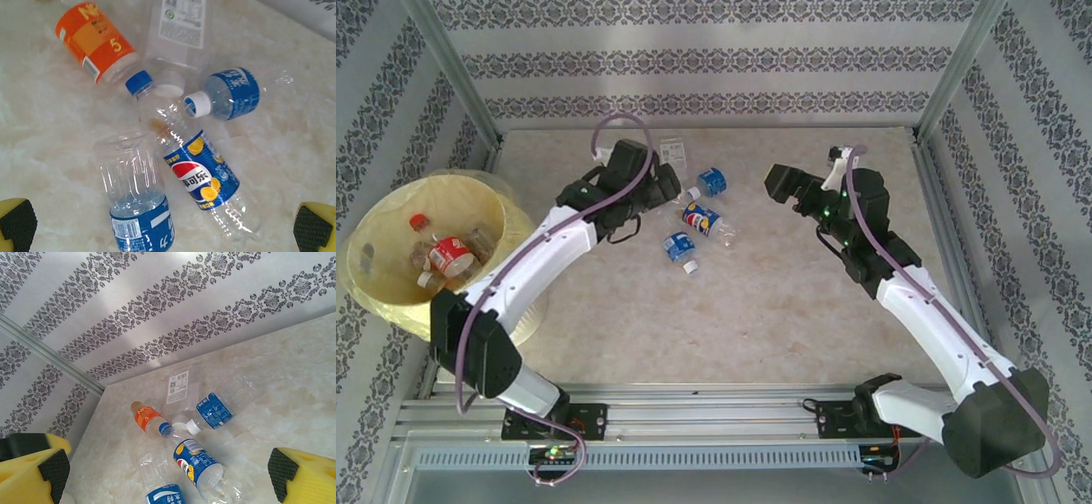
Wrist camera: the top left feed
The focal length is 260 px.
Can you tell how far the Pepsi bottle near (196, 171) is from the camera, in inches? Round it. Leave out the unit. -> 11
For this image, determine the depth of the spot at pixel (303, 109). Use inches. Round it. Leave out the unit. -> 18
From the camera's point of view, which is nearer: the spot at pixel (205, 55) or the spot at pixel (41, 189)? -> spot at pixel (41, 189)
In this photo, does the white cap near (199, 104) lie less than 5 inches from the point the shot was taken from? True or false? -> False
